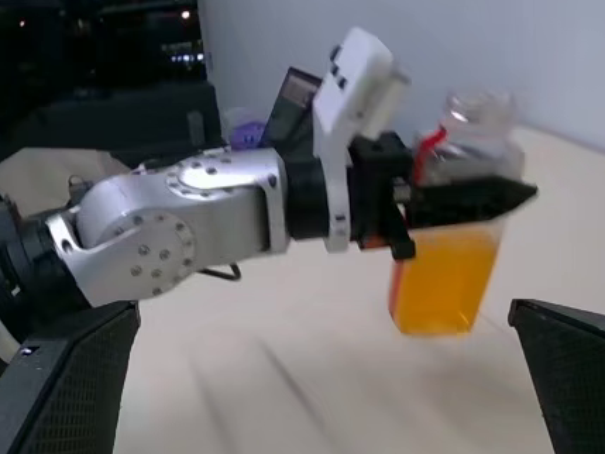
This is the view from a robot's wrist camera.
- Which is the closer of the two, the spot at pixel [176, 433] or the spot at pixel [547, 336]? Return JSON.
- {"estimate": "spot at pixel [547, 336]"}
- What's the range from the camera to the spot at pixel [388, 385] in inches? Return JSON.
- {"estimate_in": 15.7}
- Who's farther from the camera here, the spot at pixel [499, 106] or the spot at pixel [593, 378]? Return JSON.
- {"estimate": "spot at pixel [499, 106]"}
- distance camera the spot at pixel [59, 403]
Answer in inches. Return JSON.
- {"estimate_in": 2.6}
